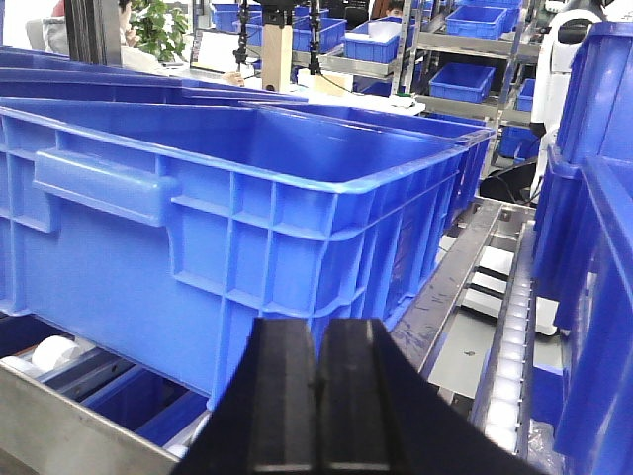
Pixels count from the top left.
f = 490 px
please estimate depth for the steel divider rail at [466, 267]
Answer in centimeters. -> About 62.5 centimeters.
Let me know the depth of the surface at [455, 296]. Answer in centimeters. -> Its depth is about 52.6 centimeters.
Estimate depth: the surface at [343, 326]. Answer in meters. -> Estimated at 0.108 meters.
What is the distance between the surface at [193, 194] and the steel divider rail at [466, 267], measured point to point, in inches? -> About 16.9 inches.
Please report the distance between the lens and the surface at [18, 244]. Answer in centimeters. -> I'd say 37.3 centimeters.
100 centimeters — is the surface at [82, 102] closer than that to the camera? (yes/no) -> yes
